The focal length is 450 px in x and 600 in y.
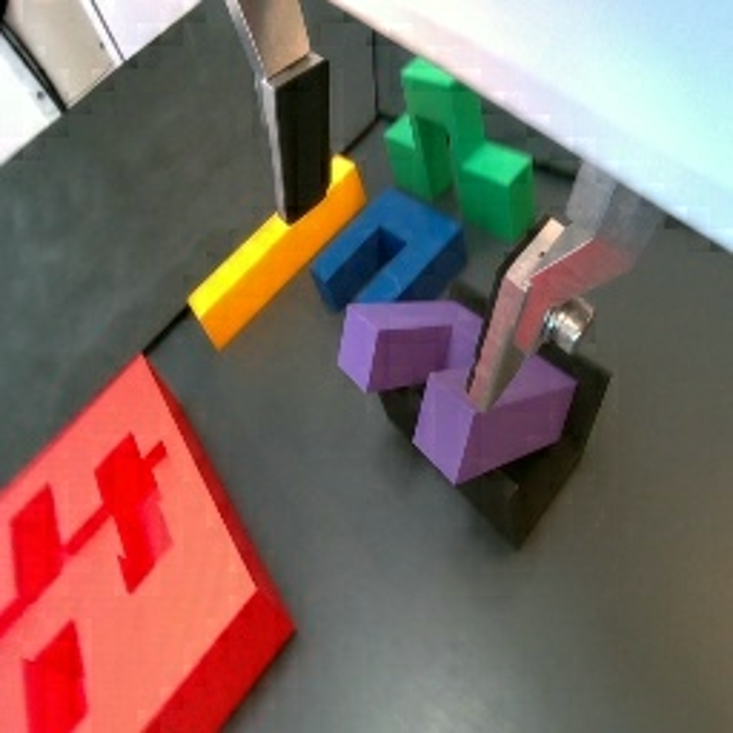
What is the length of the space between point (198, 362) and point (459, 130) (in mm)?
296

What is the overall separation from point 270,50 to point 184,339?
38.2 centimetres

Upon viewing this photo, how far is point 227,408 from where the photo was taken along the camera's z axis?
0.403 meters

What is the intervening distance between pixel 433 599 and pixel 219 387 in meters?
0.253

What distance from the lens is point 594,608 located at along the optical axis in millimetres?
230

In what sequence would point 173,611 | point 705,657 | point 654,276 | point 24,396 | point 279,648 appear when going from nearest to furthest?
point 705,657
point 173,611
point 279,648
point 654,276
point 24,396

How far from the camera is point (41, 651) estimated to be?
28.2cm

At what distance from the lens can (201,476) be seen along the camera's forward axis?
298 mm

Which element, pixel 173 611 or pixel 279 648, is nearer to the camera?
pixel 173 611

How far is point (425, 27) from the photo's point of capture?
3.17 inches

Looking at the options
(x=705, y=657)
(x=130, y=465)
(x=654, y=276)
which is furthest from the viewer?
(x=130, y=465)

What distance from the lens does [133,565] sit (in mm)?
300

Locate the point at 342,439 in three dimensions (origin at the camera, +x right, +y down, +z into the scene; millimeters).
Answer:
(-12, 40, 341)

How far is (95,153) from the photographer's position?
18.95 inches

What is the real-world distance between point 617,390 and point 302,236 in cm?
30.4

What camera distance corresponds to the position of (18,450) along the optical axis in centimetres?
45.2

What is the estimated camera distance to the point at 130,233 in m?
0.487

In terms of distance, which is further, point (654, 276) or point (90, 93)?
point (90, 93)

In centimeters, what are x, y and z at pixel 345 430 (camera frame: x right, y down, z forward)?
(-1.0, 3.5, 34.5)

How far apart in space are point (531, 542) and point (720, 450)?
0.359 ft

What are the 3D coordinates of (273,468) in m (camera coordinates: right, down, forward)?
(-0.066, 0.058, 0.350)

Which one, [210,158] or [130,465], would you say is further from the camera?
[210,158]

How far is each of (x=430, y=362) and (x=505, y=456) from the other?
0.071 metres
